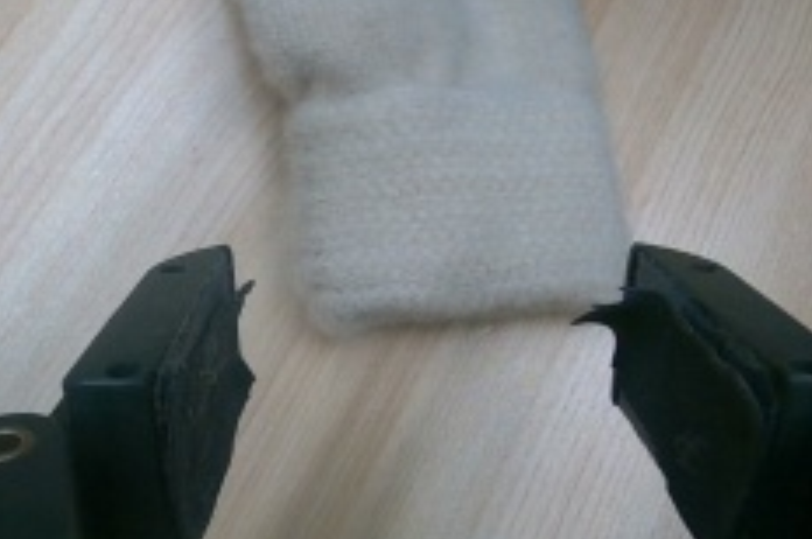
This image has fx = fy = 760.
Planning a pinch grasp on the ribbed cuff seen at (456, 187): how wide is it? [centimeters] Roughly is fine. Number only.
5
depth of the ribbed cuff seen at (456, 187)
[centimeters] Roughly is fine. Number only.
17
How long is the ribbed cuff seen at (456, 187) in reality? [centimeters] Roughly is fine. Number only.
7
